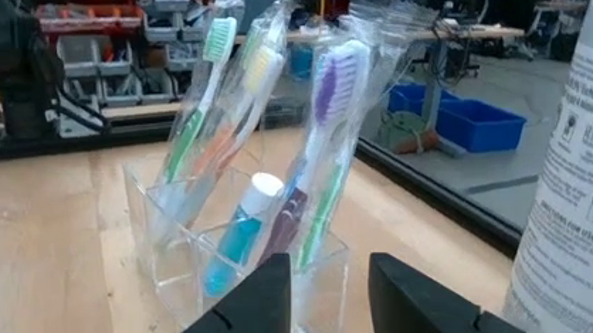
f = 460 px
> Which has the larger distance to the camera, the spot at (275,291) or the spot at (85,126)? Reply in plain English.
The spot at (85,126) is more distant.
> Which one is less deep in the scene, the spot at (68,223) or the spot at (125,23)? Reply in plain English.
That's the spot at (68,223).
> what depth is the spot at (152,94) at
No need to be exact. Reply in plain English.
That's 215 cm.
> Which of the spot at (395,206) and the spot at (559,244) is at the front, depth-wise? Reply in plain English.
Should be the spot at (559,244).
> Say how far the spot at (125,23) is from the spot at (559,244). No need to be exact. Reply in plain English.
That's roughly 214 cm.
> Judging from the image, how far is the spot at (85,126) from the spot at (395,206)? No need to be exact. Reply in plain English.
It comes to 39 cm.
